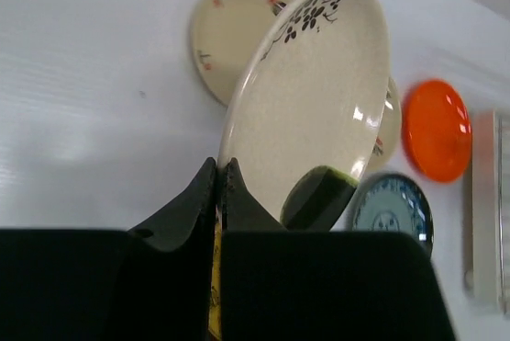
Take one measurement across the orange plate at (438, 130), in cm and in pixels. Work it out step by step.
Real size ≈ 14.6 cm
Edge pixels: (437, 80), (437, 180)
Size in the image = 180 - 80 = 100 px
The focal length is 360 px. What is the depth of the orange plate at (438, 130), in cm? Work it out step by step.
Depth = focal length * real size / size in the image = 360 * 14.6 / 100 = 52.6 cm
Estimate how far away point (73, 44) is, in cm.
29.8
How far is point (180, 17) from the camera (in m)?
0.348
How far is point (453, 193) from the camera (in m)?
0.537
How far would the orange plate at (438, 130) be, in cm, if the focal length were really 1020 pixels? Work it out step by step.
Depth = focal length * real size / size in the image = 1020 * 14.6 / 100 = 148.9 cm
